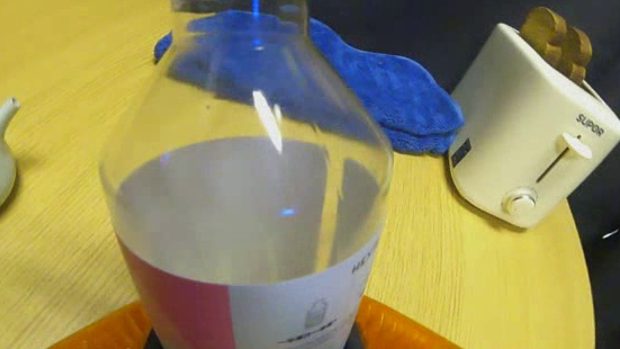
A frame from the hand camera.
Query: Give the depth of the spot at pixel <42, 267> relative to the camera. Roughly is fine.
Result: Roughly 6 in.
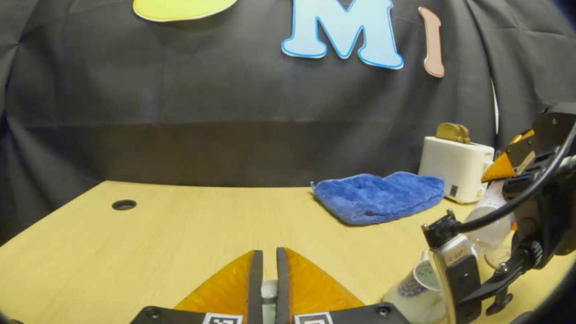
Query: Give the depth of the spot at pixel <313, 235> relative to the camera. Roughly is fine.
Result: Roughly 15 in.
